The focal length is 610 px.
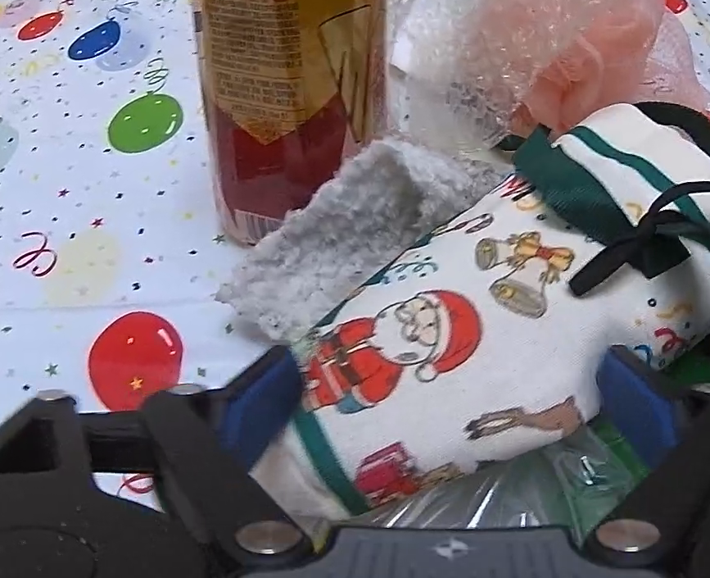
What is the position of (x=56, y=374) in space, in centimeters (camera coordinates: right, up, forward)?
(-11.2, -3.4, 20.8)

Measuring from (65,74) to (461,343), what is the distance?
1.021ft

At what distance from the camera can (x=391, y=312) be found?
0.532 feet

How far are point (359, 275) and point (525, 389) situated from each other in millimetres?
81

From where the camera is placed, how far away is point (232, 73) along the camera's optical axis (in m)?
0.179

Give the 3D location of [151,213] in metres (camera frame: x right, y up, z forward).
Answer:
(-0.091, 0.031, 0.260)

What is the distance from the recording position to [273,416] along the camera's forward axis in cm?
12.7

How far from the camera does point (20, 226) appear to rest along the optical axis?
0.841ft

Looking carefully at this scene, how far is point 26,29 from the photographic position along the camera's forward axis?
14.85 inches

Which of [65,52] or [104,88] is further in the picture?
[65,52]

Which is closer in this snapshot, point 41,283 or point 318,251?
point 318,251

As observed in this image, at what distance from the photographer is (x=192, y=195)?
26.6 cm

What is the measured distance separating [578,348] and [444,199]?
0.074 meters

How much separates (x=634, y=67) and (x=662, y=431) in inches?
8.10

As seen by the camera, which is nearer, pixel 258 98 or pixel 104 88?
pixel 258 98

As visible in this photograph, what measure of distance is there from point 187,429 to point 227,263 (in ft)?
0.518

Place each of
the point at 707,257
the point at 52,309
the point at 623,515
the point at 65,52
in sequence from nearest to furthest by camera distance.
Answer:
the point at 623,515, the point at 707,257, the point at 52,309, the point at 65,52

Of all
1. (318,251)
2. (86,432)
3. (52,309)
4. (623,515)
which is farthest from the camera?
(52,309)

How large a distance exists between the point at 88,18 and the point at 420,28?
0.284 meters

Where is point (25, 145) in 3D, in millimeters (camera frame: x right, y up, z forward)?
(-181, 70, 293)

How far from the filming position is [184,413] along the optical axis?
0.094 m

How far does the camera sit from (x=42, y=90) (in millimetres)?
324

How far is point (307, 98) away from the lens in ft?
0.599
